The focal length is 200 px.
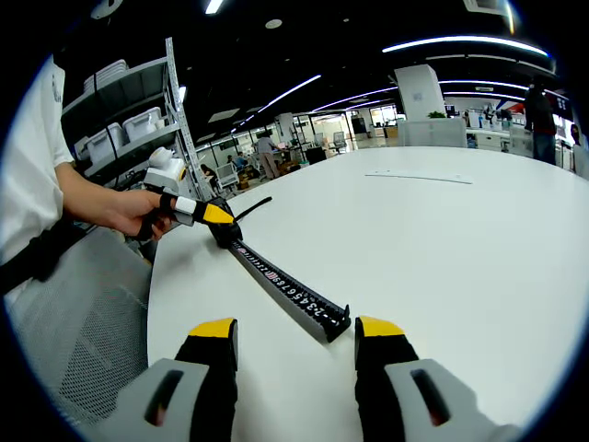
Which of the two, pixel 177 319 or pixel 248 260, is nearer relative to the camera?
pixel 177 319

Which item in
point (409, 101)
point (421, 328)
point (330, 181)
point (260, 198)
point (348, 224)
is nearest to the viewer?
point (421, 328)

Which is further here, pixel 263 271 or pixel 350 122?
pixel 350 122

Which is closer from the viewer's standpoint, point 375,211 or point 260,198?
point 375,211

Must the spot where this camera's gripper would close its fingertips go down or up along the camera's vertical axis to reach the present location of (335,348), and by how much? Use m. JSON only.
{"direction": "down", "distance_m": 0.025}

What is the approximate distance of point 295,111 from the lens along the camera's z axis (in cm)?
531.0

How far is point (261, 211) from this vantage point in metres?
0.457

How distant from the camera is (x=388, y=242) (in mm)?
214

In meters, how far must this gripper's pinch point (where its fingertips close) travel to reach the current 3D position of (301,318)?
0.027

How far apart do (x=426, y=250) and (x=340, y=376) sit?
0.509 ft

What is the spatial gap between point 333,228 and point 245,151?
234.53 inches

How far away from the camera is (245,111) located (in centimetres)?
496.7

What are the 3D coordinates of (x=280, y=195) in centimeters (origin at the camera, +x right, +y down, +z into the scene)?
(-4.8, -8.9, 54.2)

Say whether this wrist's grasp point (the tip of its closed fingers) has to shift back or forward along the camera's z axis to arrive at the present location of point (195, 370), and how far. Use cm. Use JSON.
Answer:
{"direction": "back", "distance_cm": 7.5}

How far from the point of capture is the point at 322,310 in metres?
0.140

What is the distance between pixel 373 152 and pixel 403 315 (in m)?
0.918

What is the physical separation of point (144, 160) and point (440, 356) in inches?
72.29

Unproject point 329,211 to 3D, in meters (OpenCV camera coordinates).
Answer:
(0.058, -0.029, 0.345)

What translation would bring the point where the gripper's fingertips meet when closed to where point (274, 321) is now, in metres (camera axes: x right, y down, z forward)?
(-0.024, 0.022, 0.032)

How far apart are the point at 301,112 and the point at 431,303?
20.848 ft

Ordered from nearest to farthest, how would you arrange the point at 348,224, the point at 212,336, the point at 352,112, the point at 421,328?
1. the point at 212,336
2. the point at 421,328
3. the point at 348,224
4. the point at 352,112

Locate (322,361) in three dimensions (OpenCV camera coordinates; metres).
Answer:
(0.018, 0.094, 0.112)

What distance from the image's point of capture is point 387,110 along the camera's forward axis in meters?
4.789

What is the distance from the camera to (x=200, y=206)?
0.945 feet

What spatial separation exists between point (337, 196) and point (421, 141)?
837 millimetres

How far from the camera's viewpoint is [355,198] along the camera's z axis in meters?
0.368

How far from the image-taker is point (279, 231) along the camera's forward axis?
12.91 inches
